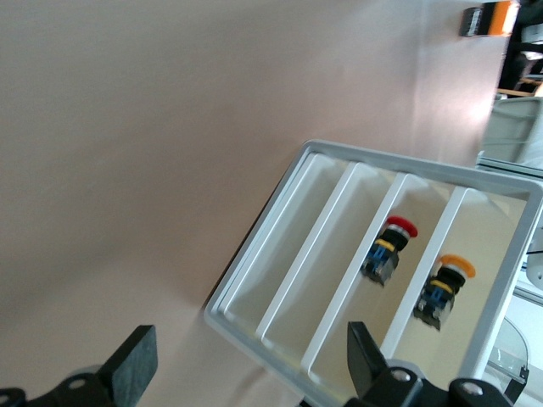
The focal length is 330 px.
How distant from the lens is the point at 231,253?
0.431 m

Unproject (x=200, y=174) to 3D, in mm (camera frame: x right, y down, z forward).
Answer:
(-80, -36, 358)

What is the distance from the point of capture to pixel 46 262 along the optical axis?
26.9 cm

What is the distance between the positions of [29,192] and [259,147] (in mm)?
243

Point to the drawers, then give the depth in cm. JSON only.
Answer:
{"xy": [340, 255], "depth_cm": 40.4}

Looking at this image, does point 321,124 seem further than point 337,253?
Yes

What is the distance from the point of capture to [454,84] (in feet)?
2.953

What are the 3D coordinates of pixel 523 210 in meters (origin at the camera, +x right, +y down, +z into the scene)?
(0.247, 0.003, 0.323)

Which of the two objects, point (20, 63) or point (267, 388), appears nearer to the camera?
point (20, 63)

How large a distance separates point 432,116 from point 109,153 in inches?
31.88

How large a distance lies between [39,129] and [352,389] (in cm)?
36.0

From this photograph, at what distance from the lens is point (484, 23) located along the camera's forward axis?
0.823 metres

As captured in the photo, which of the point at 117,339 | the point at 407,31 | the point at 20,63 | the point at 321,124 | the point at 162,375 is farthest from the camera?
the point at 407,31

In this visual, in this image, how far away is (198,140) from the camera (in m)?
0.343

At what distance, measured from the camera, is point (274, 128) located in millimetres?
422

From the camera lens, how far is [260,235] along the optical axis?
1.415 ft

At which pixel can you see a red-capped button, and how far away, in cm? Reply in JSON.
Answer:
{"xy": [389, 246], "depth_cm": 36.6}

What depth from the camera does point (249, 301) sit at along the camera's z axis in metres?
0.428

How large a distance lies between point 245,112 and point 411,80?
47.3 cm
